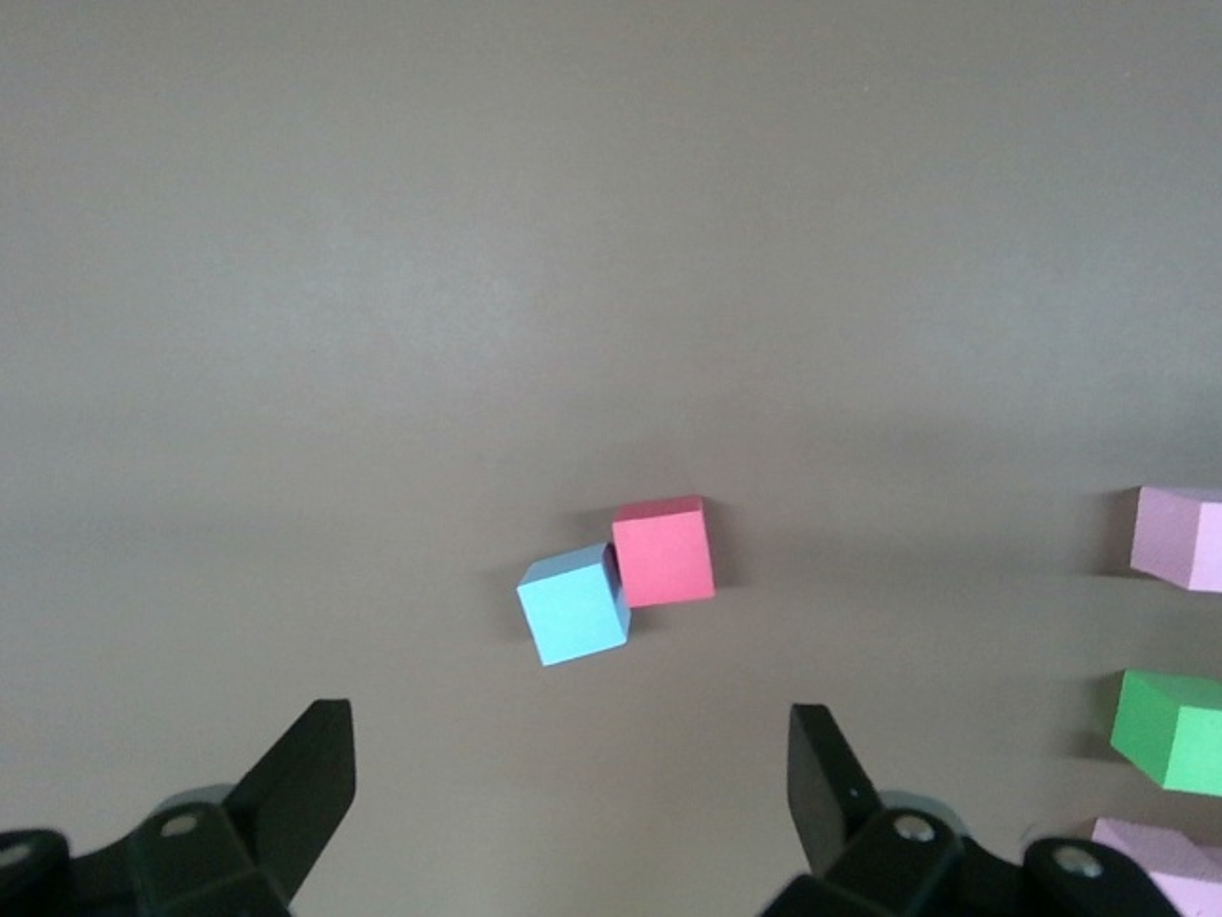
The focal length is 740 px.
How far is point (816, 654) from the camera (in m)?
0.555
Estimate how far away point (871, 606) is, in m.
0.548
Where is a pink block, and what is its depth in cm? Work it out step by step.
Position in the image: (659, 533)
Edges: (620, 557), (707, 545)
Apparent size = sqrt((707 - 620)^2 + (557 - 545)^2) = 88 px
True size: about 5.8 cm
Distance = focal length * true size / apparent size = 740 * 5.8 / 88 = 48.8 cm
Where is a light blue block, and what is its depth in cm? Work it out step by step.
Position in the image: (569, 593)
Edges: (527, 618), (621, 591)
Apparent size = sqrt((621 - 527)^2 + (618 - 591)^2) = 98 px
True size: about 6.6 cm
Distance = focal length * true size / apparent size = 740 * 6.6 / 98 = 49.8 cm
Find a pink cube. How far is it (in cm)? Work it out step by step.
Position in the image: (1177, 539)
Edges: (1175, 584), (1180, 490)
Apparent size = sqrt((1180 - 1175)^2 + (584 - 490)^2) = 94 px
True size: about 6.2 cm
Distance = focal length * true size / apparent size = 740 * 6.2 / 94 = 48.8 cm
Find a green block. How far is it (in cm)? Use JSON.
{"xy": [1169, 717], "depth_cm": 49.4}
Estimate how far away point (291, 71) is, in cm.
52.0
